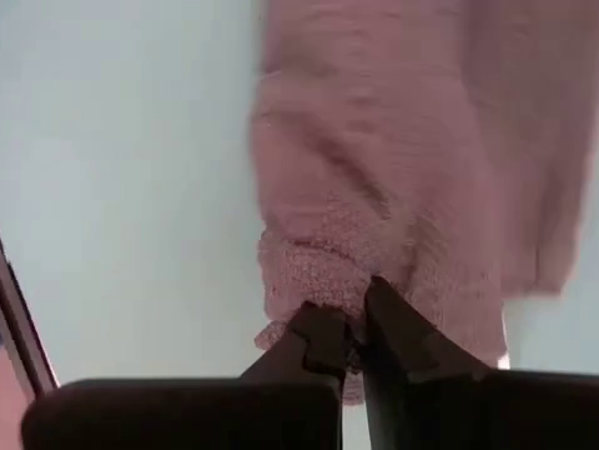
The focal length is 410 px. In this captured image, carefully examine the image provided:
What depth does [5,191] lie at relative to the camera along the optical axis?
0.216m

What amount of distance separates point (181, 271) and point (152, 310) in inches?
1.09

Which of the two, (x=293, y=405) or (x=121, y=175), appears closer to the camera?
(x=293, y=405)

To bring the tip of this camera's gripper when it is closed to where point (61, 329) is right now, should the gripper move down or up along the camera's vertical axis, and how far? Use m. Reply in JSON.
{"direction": "down", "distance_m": 0.039}

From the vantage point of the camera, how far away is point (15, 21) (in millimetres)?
204

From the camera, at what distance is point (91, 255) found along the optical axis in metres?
0.214

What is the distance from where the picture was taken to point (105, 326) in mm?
218

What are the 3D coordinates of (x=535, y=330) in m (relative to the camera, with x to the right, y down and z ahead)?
(0.109, 0.049, 0.181)

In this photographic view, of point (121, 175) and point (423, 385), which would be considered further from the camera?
point (121, 175)

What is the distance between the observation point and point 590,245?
0.569 feet

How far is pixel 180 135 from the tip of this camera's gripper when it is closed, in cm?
13.1

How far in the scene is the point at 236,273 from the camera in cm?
20.3

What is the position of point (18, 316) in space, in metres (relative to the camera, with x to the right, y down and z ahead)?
(-0.159, 0.052, 0.225)

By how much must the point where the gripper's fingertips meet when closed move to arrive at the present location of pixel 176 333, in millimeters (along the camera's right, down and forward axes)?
(-77, 39, 103)

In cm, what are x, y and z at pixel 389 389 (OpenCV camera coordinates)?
(1.6, 2.9, 7.0)

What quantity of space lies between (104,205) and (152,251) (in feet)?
0.116

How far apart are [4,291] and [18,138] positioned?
0.086 meters

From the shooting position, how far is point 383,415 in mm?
75

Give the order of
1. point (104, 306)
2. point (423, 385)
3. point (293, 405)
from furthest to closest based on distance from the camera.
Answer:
point (104, 306)
point (423, 385)
point (293, 405)

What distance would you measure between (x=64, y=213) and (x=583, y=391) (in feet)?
0.770

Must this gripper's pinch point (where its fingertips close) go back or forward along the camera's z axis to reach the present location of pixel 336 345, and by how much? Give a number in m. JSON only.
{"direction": "back", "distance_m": 0.043}

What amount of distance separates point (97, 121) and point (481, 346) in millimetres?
203

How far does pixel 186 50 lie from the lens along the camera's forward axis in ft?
0.633

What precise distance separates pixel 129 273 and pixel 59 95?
98 millimetres

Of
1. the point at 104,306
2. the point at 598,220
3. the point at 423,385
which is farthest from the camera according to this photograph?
the point at 104,306

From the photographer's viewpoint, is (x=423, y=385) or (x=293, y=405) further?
(x=423, y=385)

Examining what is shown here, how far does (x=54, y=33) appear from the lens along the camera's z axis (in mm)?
201
